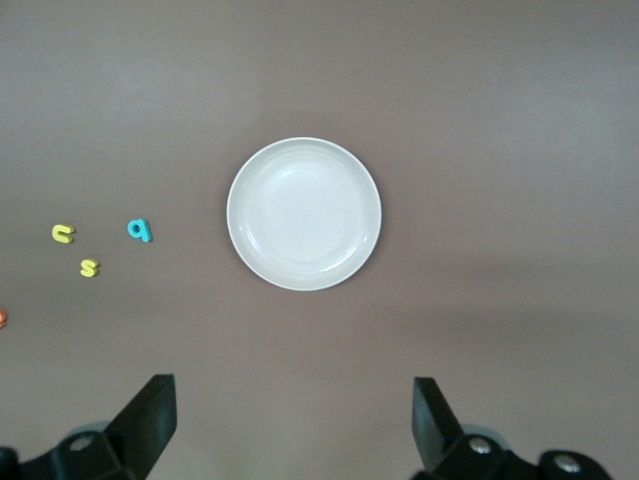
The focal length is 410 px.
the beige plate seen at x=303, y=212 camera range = 0.54 m
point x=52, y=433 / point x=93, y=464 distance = 0.69 m
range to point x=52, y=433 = 0.63 m
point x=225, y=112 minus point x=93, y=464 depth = 0.43 m
